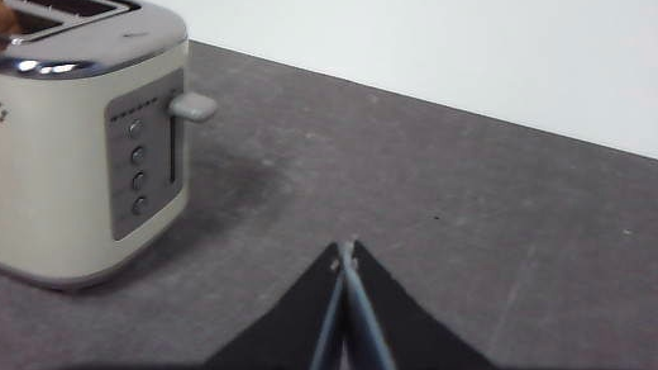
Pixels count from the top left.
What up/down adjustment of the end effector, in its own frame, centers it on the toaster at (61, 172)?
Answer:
7.1 cm down
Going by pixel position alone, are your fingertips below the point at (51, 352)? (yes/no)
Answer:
no
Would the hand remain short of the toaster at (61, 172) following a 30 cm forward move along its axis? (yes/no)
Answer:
no
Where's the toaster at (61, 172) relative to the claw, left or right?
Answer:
left
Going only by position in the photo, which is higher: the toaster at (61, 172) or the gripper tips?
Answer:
the toaster at (61, 172)
